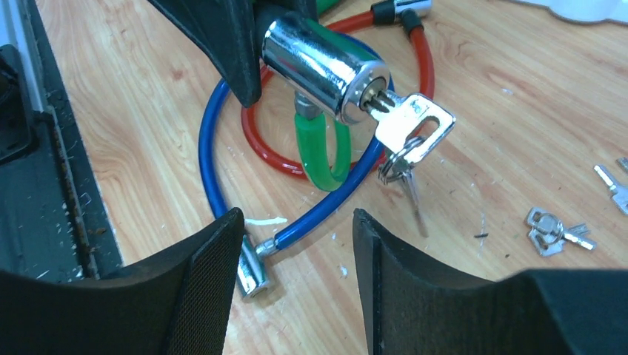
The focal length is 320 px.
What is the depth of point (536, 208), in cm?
22.7
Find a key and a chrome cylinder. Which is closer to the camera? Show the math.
Key: pixel (618, 188), depth: about 22.7 cm
Chrome cylinder: pixel (328, 68), depth: about 9.0 cm
Comparison: 9.0 < 22.7
Closer to the camera: chrome cylinder
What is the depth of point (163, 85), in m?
0.34
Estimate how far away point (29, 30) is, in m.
0.44
